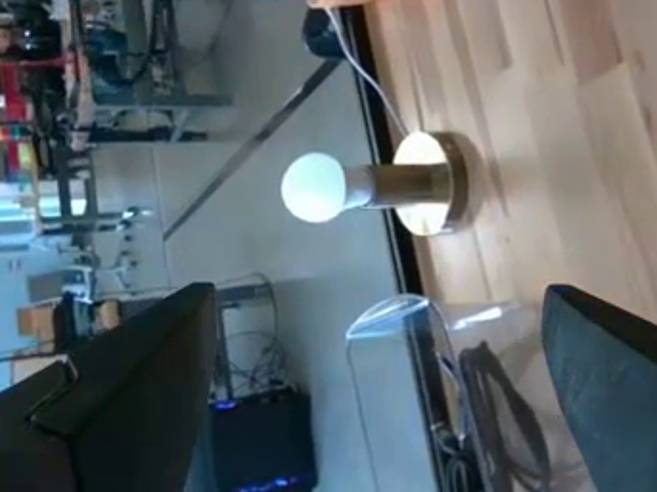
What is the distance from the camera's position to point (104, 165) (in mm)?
4592

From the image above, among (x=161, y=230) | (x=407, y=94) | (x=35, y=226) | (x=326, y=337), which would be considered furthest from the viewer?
(x=161, y=230)

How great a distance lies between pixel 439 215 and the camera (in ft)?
1.829

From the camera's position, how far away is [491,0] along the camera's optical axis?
49.7cm

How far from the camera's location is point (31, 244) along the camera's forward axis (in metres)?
4.183

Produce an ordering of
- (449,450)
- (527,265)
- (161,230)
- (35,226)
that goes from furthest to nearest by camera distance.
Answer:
(161,230) → (35,226) → (449,450) → (527,265)

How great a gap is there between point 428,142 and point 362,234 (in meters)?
1.818

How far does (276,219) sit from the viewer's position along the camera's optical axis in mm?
3080

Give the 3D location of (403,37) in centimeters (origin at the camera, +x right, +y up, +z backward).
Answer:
(7.5, 20.9, -61.1)

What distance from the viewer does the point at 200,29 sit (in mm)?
3721

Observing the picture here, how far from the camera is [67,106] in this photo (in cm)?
331.0

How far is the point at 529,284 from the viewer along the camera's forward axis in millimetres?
494

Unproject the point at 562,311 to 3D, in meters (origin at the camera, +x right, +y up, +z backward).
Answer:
(0.036, -0.010, -0.097)

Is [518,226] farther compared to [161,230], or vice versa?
[161,230]

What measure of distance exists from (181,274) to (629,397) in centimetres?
476.5

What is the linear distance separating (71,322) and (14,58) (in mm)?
1450

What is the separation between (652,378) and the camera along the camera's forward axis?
7.6 centimetres

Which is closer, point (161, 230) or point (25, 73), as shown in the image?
point (25, 73)

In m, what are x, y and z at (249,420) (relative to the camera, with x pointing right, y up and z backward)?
(-0.358, -0.790, -2.862)

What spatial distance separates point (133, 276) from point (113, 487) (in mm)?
4682

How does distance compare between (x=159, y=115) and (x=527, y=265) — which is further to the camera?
(x=159, y=115)

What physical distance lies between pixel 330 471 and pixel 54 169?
267.4cm

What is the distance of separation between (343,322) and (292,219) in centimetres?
61.1
